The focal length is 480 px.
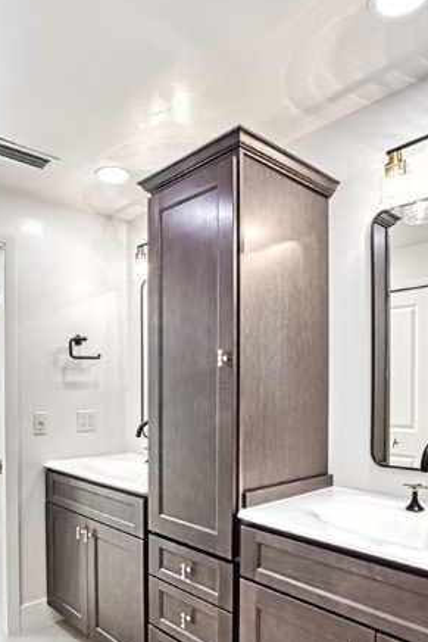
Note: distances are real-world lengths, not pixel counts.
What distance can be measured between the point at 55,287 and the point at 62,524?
4.50ft

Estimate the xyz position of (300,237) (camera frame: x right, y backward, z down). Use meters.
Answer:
(0.34, -2.04, -0.30)

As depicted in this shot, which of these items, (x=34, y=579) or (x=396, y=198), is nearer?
(x=396, y=198)

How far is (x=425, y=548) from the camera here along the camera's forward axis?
1.27 metres

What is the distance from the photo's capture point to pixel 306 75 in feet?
6.51

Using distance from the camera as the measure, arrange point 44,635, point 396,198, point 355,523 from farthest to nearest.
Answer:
point 44,635, point 396,198, point 355,523

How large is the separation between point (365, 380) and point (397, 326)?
244 mm

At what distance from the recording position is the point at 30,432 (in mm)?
2659

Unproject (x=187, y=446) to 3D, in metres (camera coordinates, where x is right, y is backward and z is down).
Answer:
(-0.10, -1.81, 0.49)

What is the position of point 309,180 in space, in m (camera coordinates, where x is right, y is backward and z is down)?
(0.38, -2.10, -0.53)

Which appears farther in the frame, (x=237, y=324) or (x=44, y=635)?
(x=44, y=635)

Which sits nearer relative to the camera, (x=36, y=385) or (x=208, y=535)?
(x=208, y=535)

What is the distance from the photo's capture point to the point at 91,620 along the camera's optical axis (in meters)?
2.19

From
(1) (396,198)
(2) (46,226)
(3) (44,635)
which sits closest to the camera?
(1) (396,198)

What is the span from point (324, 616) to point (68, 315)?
2219 mm

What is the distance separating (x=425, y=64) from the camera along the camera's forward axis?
6.31 feet

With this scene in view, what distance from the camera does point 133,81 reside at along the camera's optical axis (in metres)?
2.00

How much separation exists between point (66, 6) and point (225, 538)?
69.0 inches

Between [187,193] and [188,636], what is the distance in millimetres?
1707

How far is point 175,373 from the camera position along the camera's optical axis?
6.29ft

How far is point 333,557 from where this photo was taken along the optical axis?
1298mm

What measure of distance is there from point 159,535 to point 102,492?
0.47m

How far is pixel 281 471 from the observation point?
1.78 metres
